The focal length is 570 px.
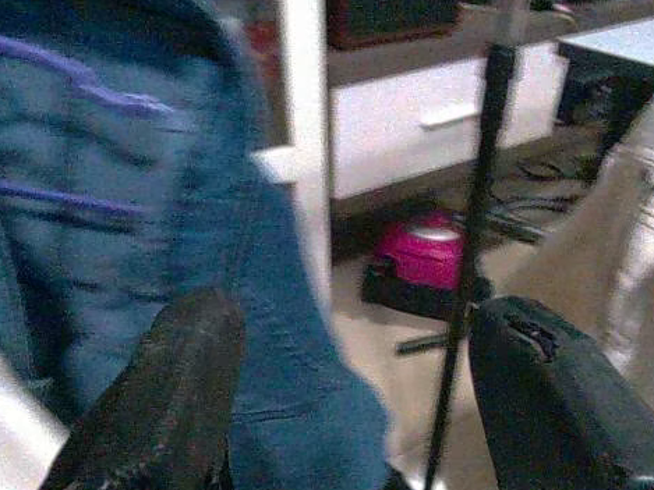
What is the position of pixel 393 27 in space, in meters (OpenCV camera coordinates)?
(0.111, -0.361, 0.968)

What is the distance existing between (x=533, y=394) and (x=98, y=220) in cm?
20.5

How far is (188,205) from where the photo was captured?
23.3 cm

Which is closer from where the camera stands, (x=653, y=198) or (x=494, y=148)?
(x=653, y=198)

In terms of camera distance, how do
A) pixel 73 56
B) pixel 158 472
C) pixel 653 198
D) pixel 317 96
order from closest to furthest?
pixel 158 472 → pixel 73 56 → pixel 653 198 → pixel 317 96

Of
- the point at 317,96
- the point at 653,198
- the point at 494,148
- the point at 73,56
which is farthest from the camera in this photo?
the point at 317,96

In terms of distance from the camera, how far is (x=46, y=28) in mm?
223

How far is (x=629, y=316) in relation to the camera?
392 millimetres

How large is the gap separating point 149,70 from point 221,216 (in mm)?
63

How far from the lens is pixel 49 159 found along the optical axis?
232 millimetres

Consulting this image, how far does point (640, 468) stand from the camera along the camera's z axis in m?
0.06

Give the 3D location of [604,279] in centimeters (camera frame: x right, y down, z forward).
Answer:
(19.5, 2.4, 40.5)

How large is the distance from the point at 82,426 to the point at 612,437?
0.06m

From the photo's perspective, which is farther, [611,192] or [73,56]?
[611,192]

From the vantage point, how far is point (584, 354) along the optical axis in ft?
0.25

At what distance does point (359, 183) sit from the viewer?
103.5cm

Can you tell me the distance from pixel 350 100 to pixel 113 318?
0.75m

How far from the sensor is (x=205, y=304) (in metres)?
0.09

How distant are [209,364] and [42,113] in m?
0.19

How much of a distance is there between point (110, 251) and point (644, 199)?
0.33 meters

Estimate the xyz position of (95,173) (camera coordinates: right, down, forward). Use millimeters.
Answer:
(-94, -29, 232)

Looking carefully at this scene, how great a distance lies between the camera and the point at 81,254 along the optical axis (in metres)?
0.24
